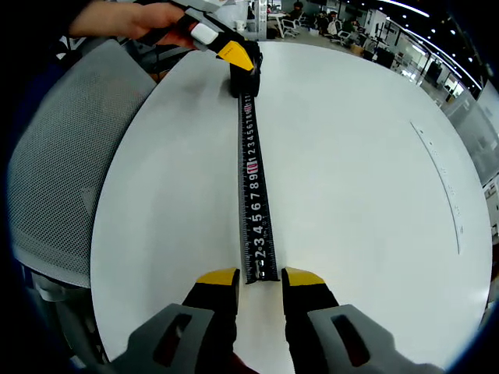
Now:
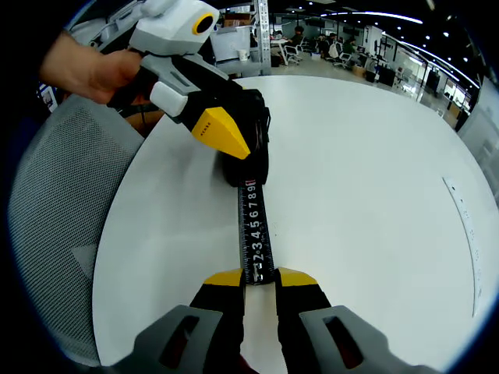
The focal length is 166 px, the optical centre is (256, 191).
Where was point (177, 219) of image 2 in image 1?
[193, 119]
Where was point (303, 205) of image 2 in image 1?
[284, 109]
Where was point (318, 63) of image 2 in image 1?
[315, 38]
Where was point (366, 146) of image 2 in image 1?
[337, 88]
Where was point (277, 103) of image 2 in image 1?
[269, 59]
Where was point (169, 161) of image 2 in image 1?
[184, 92]
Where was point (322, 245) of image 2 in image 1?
[298, 129]
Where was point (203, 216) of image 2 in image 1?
[214, 115]
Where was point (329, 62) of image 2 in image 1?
[327, 38]
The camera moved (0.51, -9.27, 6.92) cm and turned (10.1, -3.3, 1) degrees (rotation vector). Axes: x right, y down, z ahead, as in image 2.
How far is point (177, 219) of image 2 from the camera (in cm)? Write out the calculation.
Match in image 1: (193, 119)
Lens distortion: too large to triangulate
Estimated depth ≈ 16.1 cm
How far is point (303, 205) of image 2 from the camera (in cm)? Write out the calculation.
Match in image 1: (284, 109)
Lens distortion: too large to triangulate
Estimated depth ≈ 16.0 cm
